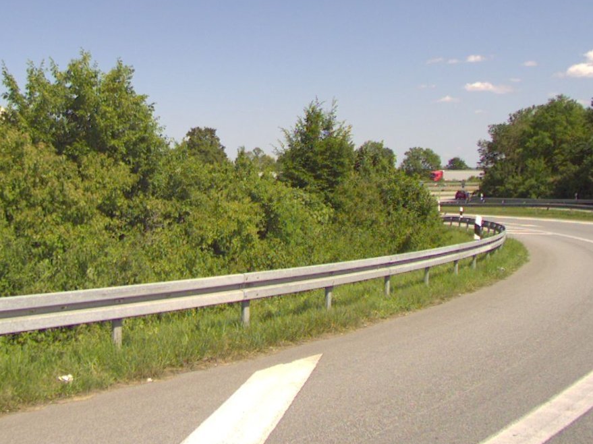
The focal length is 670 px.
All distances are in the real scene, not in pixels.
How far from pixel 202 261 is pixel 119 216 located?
73.2 inches

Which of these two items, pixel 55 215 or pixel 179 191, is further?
pixel 179 191

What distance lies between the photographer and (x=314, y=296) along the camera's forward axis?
10636 mm

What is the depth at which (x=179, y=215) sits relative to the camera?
13866 mm

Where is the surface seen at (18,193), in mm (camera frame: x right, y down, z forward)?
(-4316, -420, 9866)

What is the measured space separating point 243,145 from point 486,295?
726 centimetres

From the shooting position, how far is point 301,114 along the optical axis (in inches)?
785

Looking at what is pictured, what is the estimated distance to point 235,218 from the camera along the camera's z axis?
44.4 feet

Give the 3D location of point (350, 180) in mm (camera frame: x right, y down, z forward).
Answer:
(1485, -1176, 20465)

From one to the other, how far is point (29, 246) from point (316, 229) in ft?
28.3

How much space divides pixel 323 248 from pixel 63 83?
684cm

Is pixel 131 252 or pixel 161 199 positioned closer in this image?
pixel 131 252

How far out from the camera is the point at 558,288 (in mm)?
13668

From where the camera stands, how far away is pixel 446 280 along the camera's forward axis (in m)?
13.1

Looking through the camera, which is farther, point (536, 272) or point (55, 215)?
point (536, 272)

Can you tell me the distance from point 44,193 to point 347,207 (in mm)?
10865

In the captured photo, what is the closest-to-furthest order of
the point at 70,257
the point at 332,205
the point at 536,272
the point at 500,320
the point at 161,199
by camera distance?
1. the point at 70,257
2. the point at 500,320
3. the point at 161,199
4. the point at 536,272
5. the point at 332,205

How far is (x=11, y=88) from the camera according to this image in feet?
38.9

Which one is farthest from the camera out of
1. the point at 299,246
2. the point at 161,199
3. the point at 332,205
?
the point at 332,205

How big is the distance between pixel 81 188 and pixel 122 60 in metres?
2.99

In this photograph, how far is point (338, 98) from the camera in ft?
66.7

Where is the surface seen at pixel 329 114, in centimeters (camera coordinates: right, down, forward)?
(91, -310, 2067)

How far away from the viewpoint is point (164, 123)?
1363 cm
